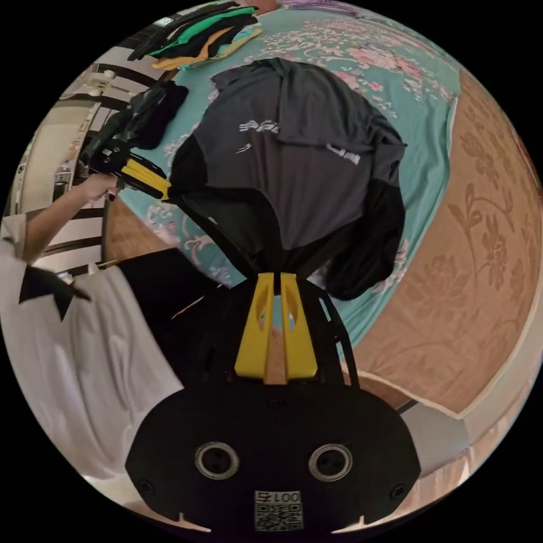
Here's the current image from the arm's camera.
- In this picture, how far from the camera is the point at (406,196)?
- Approx. 27.7 centimeters.
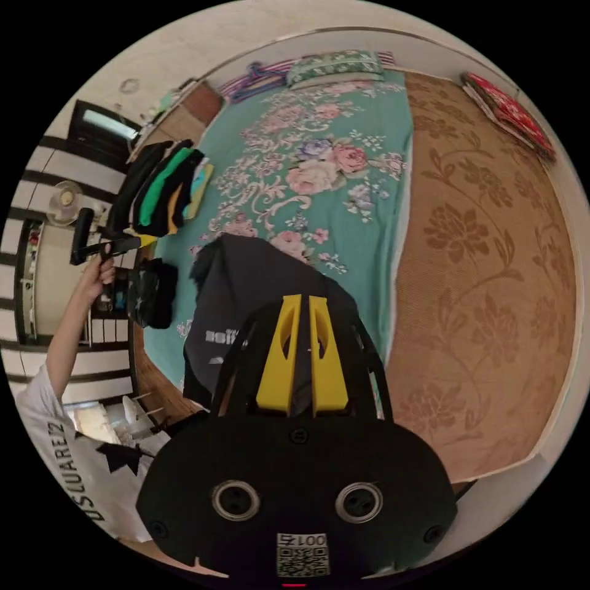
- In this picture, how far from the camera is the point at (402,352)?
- Approx. 36.7 centimeters.
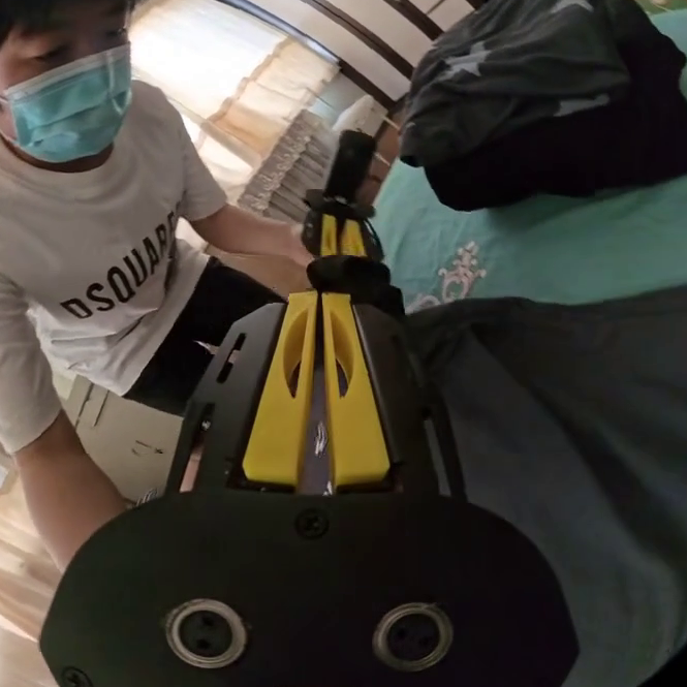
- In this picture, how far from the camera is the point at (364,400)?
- Approx. 8.0 centimeters.
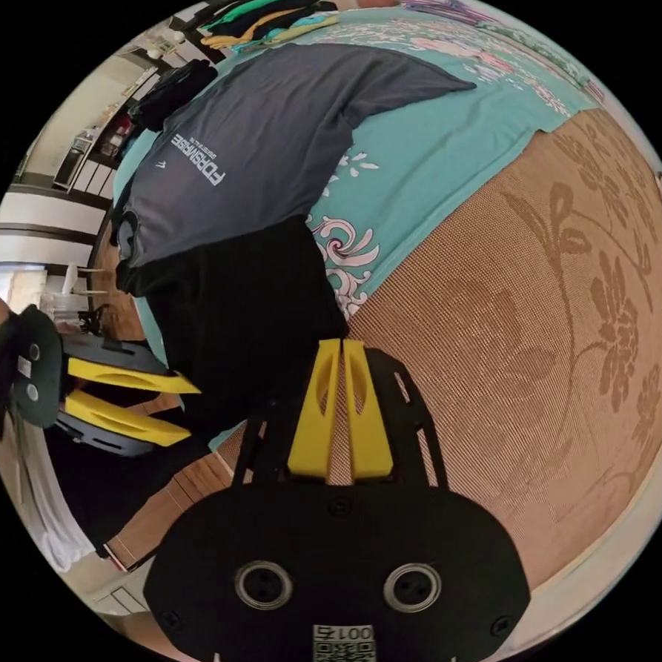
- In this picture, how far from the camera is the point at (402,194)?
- Approx. 20.8 centimeters.
